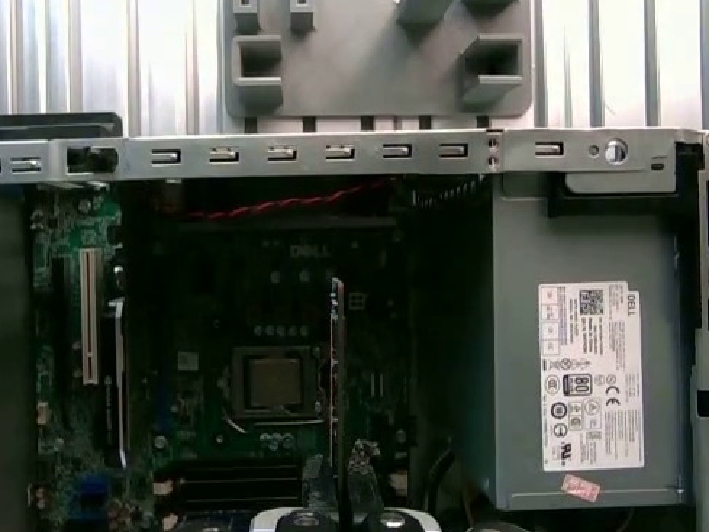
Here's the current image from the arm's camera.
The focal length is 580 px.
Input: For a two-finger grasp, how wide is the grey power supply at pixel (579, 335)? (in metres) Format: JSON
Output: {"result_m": 0.104}
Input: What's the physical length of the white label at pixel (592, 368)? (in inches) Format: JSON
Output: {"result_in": 3.0}
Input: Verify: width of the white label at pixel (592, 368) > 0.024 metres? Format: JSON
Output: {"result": true}
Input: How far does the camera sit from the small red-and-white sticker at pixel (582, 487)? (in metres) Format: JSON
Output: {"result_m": 0.235}
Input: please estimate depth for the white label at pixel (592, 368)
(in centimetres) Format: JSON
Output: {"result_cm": 23.6}
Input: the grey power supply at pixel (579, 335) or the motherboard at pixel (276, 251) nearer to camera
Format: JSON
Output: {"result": "grey power supply"}
